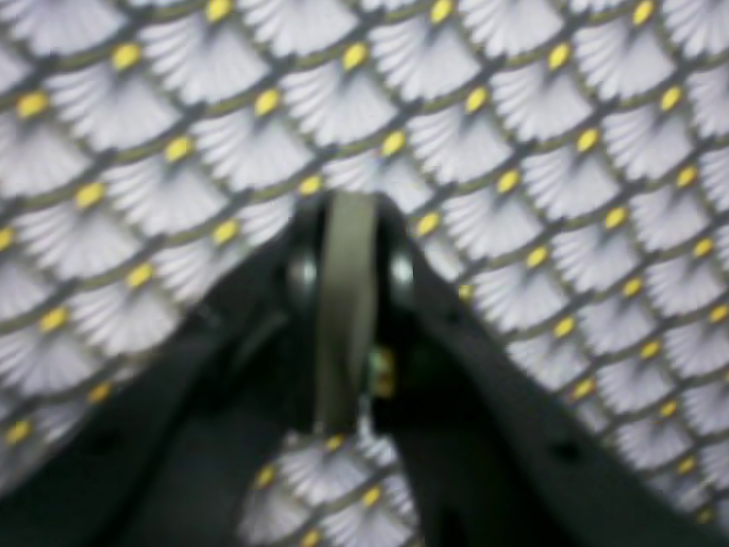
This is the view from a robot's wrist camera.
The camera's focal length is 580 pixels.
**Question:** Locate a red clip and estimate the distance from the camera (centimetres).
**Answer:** I don't see the red clip anywhere in the frame.

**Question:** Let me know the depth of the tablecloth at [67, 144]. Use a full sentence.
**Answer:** The scene depth at the tablecloth at [67, 144] is 15.4 cm.

